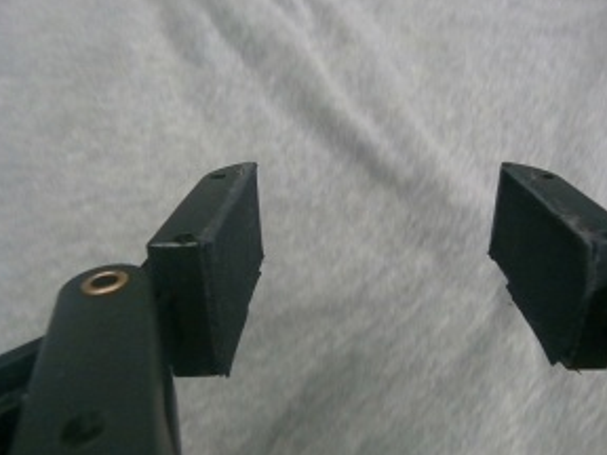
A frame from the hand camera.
1. What distance separates the point at (513, 308) from the camera?
0.158 meters
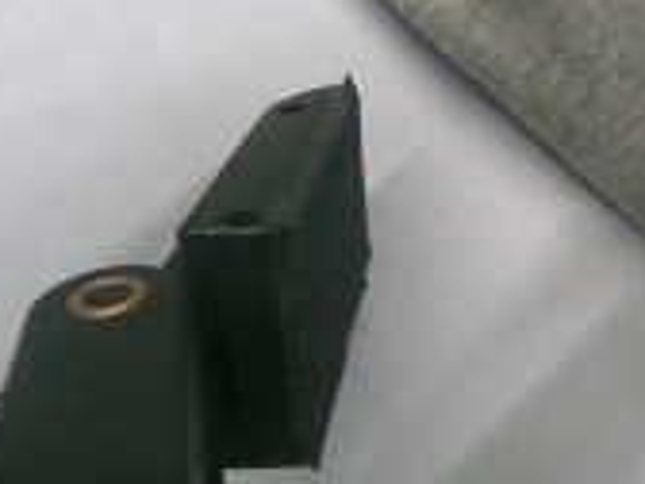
2. What distance separates the point at (547, 366) from the camera?
0.101 meters
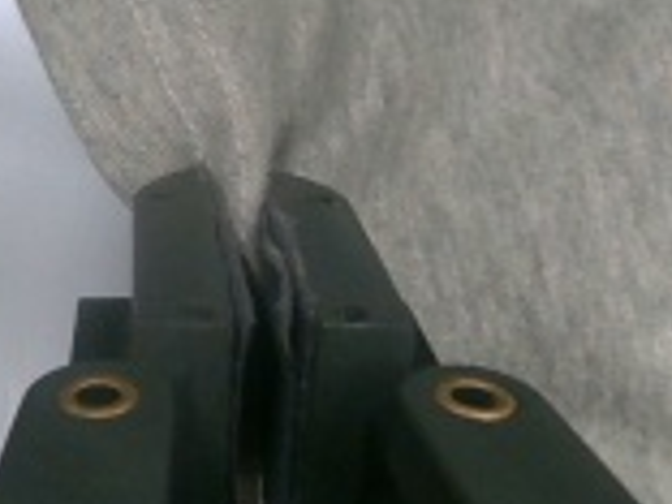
3. What distance separates the point at (114, 135) from the camera?
0.129 meters
